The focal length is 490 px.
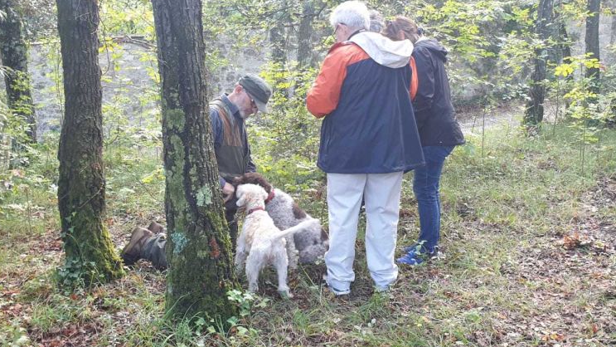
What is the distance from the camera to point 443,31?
6.47 m

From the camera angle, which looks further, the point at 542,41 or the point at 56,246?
the point at 542,41

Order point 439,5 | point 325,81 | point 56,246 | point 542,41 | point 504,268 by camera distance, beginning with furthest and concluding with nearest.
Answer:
point 439,5 → point 542,41 → point 56,246 → point 504,268 → point 325,81

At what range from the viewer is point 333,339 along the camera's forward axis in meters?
3.37

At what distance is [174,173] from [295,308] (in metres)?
1.42

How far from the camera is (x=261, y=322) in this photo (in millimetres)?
3543

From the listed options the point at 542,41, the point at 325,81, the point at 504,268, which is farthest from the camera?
the point at 542,41

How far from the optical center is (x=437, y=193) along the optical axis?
4601 millimetres

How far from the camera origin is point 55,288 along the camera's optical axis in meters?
3.97

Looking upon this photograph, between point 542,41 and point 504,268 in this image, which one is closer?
point 504,268

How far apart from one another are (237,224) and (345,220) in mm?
1381

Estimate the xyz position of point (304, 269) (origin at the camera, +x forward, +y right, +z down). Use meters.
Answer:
(4.50, -0.03, 0.88)

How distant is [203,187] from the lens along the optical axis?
3310 mm

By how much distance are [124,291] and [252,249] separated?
1089 mm

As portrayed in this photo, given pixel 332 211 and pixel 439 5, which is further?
pixel 439 5

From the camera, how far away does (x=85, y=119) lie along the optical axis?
13.4 ft

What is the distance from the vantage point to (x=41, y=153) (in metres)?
8.83

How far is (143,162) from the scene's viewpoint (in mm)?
8866

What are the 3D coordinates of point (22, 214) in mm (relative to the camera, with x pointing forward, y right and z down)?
(5986, -3409, 490)

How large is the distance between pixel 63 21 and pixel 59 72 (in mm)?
5723

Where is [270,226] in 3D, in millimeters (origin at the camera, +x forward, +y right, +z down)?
(4133, -311, 442)

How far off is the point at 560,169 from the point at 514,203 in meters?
1.76

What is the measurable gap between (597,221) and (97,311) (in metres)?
5.07
